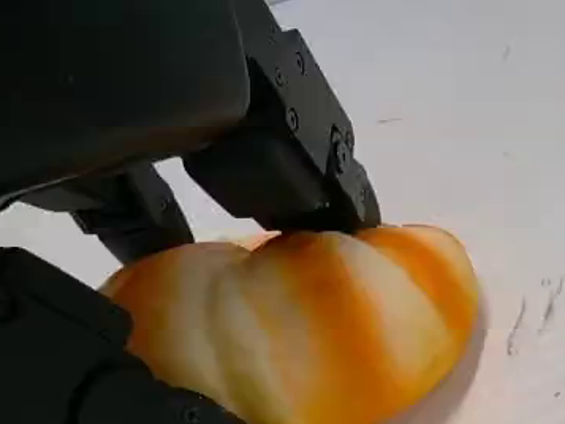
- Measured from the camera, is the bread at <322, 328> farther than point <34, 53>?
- Yes.
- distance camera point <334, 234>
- 14.8 cm.
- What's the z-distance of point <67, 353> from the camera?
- 9.0 cm.
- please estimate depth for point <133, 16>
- 7.3 cm.
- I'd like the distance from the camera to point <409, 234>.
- 15.9 cm.
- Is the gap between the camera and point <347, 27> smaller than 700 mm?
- Yes.
